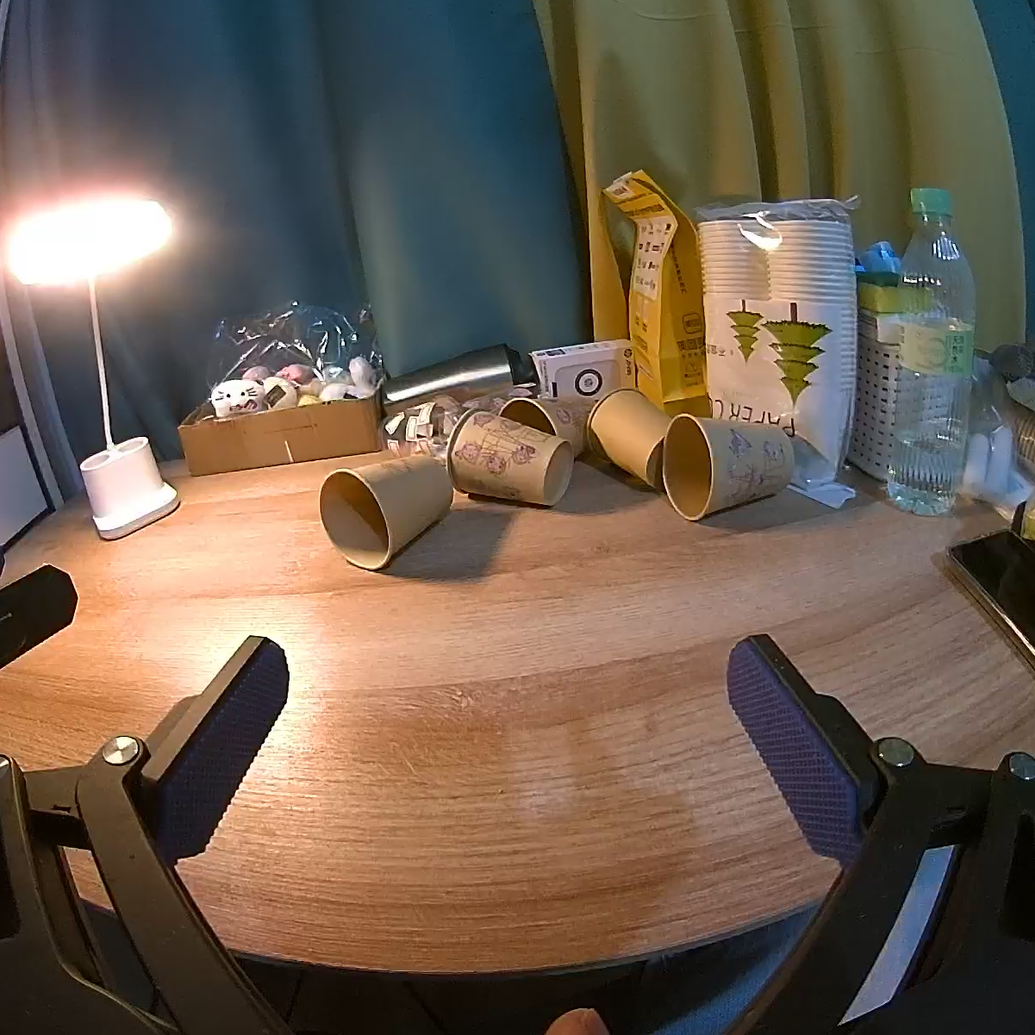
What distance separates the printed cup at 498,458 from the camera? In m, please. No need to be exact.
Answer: 0.41
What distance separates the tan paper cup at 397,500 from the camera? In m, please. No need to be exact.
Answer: 0.36
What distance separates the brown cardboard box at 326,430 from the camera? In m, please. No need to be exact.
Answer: 0.57
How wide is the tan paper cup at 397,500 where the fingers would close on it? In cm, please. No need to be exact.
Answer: 6
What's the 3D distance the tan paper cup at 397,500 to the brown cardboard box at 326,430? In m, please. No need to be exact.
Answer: 0.26
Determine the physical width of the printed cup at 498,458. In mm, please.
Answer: 62
